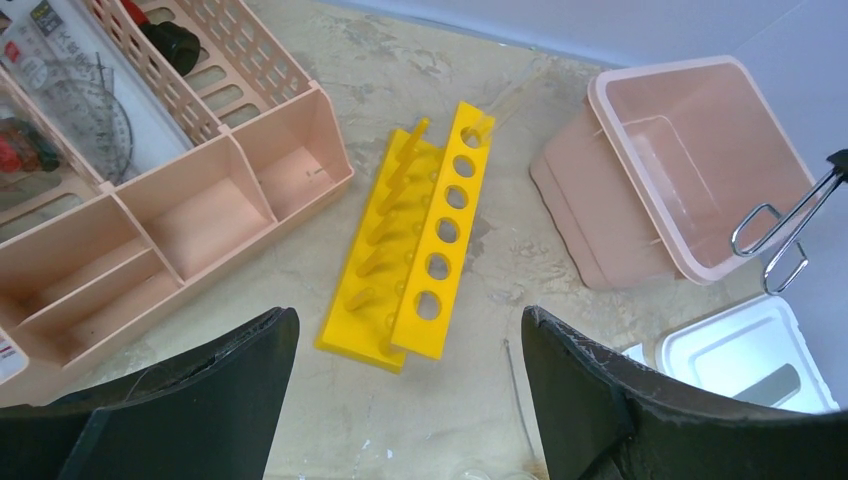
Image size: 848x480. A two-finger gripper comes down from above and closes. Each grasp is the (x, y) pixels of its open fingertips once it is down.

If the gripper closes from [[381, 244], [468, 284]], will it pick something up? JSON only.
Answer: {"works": true}

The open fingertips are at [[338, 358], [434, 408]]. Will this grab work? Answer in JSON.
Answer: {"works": false, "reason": "misses"}

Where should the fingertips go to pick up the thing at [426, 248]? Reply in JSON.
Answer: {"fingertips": [[397, 211], [472, 241]]}

